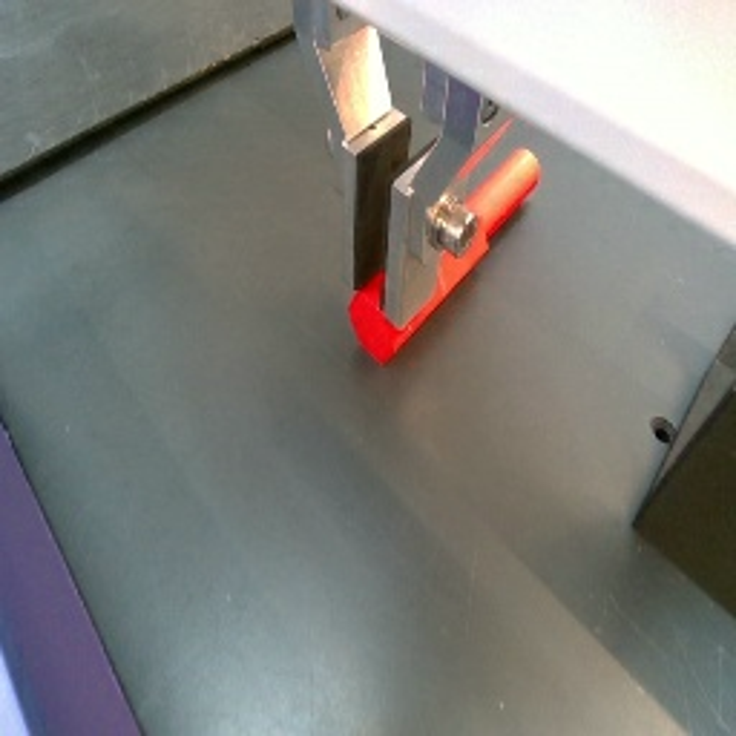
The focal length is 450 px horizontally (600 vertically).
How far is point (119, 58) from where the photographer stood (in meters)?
0.239

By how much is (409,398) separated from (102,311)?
0.409 feet

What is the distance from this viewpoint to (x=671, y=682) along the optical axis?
0.110 m

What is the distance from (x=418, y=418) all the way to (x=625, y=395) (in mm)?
71

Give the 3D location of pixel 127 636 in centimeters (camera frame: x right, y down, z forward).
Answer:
(-6.1, 5.3, 11.8)

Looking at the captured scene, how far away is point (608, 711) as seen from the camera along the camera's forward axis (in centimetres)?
10.7

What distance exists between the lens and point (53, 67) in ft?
0.734

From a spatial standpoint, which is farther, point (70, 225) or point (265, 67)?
point (265, 67)

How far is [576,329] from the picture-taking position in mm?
167

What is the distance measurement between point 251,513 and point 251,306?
0.067 m

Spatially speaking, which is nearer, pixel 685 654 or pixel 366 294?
pixel 685 654

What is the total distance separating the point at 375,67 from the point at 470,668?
0.126m

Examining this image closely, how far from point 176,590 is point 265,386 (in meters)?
0.056

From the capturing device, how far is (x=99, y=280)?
0.187m

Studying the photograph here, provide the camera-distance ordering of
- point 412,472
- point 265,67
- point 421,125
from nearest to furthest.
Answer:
point 412,472 < point 421,125 < point 265,67

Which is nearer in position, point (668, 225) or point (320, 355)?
point (320, 355)

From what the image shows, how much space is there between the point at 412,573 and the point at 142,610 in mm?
74

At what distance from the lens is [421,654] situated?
0.114 m

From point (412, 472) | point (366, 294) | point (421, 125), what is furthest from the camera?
point (421, 125)

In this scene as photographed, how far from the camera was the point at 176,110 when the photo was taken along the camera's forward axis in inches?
10.07

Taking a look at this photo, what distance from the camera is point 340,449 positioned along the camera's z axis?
0.144m

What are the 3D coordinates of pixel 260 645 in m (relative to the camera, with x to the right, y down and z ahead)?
(-0.026, 0.053, 0.116)

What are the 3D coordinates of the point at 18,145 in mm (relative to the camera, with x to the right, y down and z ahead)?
(-165, -82, 216)
